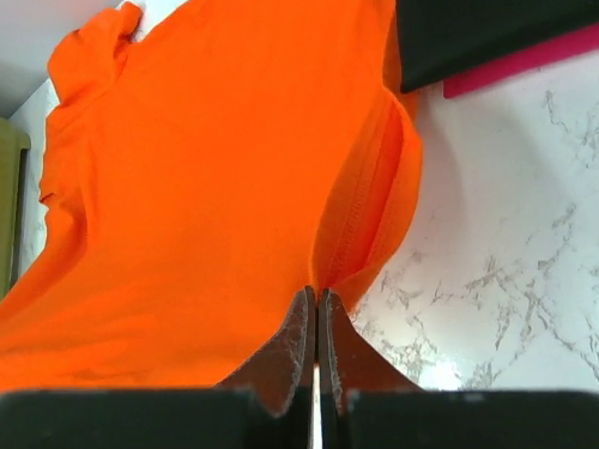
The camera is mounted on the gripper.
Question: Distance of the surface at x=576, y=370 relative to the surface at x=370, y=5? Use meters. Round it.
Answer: 0.29m

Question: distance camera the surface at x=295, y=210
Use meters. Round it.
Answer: 0.37m

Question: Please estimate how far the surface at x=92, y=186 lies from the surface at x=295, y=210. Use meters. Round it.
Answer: 0.30m

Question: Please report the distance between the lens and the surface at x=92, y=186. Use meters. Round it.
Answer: 0.55m

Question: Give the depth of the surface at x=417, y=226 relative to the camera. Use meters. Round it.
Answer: 0.31m

